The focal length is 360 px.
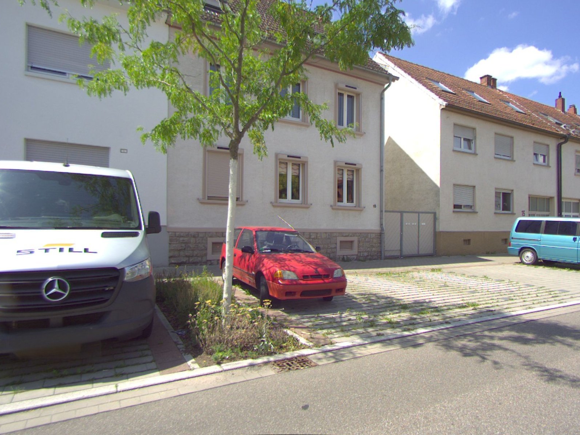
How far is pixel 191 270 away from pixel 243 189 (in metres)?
5.00

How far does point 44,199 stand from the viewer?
5.29 meters

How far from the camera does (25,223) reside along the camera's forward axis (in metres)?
3.62

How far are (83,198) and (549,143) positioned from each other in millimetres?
25729

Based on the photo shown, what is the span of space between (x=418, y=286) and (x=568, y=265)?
29.1 ft

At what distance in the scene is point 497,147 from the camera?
1939 centimetres

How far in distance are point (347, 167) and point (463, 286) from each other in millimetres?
7412

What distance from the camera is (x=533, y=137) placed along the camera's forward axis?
2113 cm

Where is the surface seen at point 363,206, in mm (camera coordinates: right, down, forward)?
(3031, -451, 14600)

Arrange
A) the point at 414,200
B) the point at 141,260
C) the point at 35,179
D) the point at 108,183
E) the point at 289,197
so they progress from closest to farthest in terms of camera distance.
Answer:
the point at 141,260 → the point at 35,179 → the point at 108,183 → the point at 289,197 → the point at 414,200

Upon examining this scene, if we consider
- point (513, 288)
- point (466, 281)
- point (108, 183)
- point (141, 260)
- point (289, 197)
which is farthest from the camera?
point (289, 197)

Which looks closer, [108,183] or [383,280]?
[108,183]

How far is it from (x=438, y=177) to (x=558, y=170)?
11.7 meters

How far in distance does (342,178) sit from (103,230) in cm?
1126

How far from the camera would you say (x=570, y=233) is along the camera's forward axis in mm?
12778

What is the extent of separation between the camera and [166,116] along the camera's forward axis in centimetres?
636

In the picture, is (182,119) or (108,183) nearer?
(108,183)

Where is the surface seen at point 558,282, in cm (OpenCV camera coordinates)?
(682, 159, 899)

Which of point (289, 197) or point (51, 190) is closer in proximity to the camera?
point (51, 190)

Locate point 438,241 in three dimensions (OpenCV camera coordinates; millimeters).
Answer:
(7032, 1089, 16845)

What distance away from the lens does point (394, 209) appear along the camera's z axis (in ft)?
51.7

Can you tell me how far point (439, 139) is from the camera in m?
16.9

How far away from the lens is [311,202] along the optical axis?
43.9ft
